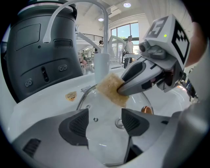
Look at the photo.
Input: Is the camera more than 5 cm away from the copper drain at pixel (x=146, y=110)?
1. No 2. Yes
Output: 2
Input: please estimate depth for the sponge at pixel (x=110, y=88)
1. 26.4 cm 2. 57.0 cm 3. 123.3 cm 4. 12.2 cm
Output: 4
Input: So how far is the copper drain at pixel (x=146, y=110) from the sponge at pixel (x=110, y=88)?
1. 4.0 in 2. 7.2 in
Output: 1
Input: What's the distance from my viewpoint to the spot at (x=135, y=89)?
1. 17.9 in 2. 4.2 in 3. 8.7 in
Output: 2
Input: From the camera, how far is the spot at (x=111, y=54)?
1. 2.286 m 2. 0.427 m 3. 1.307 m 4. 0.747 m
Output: 4
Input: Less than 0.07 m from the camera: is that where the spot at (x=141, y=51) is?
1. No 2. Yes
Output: 1
